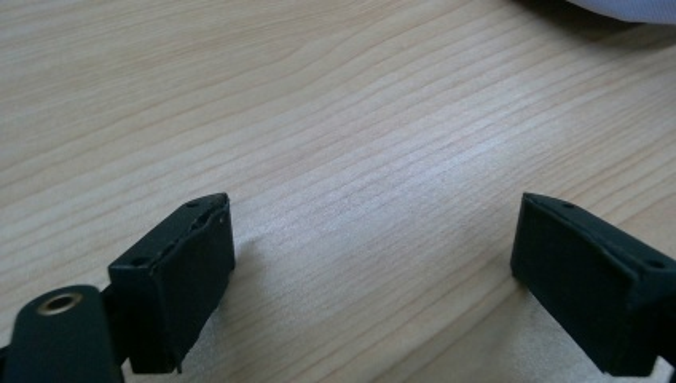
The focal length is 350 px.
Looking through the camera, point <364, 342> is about 3.6 inches away.
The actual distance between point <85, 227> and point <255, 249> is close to 2.2 inches.
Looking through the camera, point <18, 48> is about 5.7 inches away.
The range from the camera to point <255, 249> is 4.1 inches.
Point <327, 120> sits 5.0 inches from the camera.
